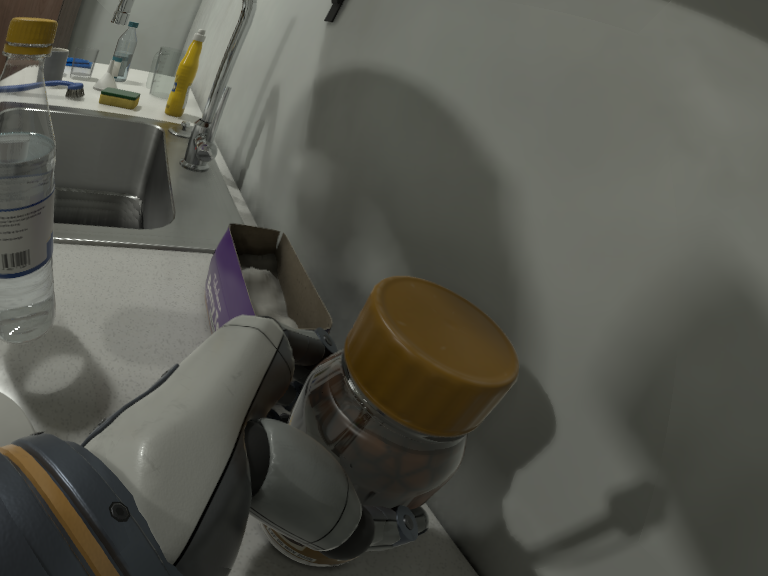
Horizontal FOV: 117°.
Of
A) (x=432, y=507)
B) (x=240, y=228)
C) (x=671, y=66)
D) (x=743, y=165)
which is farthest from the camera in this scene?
(x=240, y=228)

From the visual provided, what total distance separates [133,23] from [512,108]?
47.22 inches

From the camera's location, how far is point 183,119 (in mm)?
764

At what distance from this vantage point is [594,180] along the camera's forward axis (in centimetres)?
17.8

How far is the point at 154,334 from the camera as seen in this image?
266 mm

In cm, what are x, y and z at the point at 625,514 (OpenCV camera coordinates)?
(13.2, 12.4, 15.0)

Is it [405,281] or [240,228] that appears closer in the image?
[405,281]

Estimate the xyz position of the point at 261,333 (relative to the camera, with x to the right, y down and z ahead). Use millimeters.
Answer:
(-41, 15, 122)

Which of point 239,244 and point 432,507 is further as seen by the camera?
point 239,244

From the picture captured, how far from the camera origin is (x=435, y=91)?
0.870ft

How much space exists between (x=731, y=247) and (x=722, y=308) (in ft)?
0.096

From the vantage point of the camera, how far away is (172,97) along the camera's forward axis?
718 mm

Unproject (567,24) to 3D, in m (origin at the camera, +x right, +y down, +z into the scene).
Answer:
(0.118, -0.169, 0.180)

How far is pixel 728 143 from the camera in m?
0.119

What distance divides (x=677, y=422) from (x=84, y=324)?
0.397 metres

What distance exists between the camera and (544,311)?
201mm

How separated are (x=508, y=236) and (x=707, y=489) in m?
0.187

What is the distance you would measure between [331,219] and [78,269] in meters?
0.256

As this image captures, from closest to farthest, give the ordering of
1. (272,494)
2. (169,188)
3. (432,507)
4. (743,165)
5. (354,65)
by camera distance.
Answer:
(272,494), (743,165), (432,507), (354,65), (169,188)

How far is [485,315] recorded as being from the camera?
0.160 m

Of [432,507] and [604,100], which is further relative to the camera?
[432,507]

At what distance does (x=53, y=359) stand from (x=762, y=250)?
0.426m

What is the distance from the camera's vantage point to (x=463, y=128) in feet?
0.806
